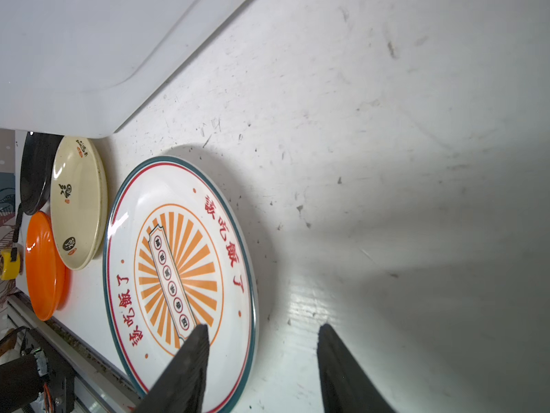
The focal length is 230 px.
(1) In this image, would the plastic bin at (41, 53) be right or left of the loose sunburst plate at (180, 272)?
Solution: Left.
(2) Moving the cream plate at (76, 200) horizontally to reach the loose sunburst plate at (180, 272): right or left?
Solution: Right.
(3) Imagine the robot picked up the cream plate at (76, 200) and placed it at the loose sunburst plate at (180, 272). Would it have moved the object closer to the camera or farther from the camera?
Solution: Closer.
